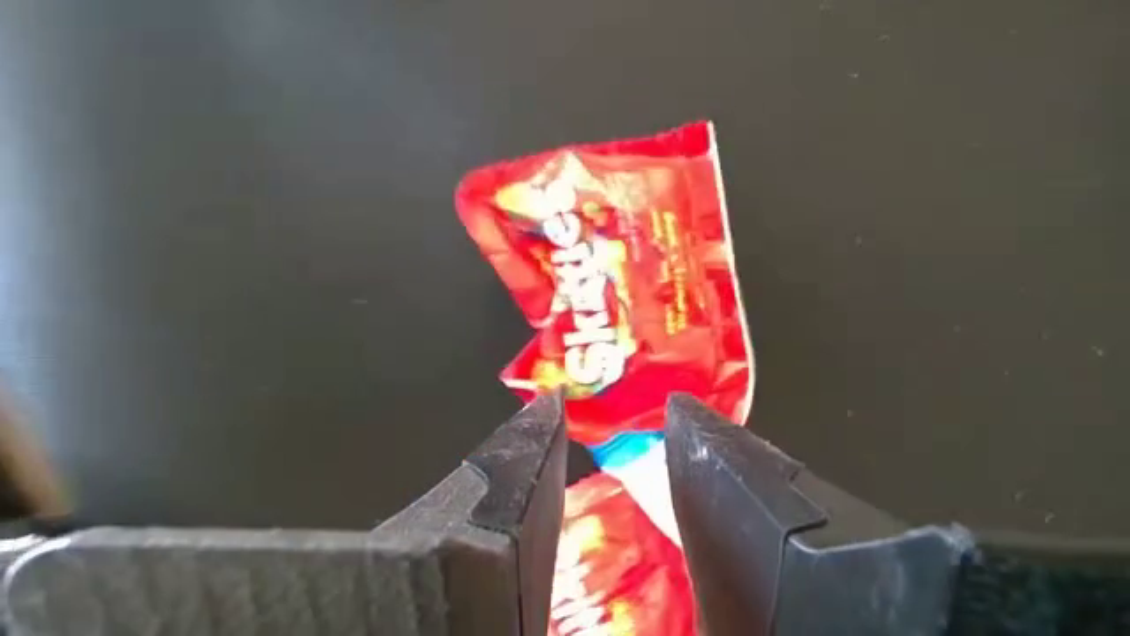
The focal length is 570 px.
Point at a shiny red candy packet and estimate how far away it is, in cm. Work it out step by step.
Pixel: (594, 218)
Edge pixels: (581, 145), (630, 430)
Size in pixels = √((630 − 581)² + (430 − 145)²) = 289 px
Actual size ≈ 7.6 cm
Distance from the camera = focal length × actual size / size in pixels = 570 × 7.6 / 289 = 15.0 cm
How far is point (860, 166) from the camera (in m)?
0.153
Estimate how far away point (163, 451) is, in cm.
17.4
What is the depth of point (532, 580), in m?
0.068
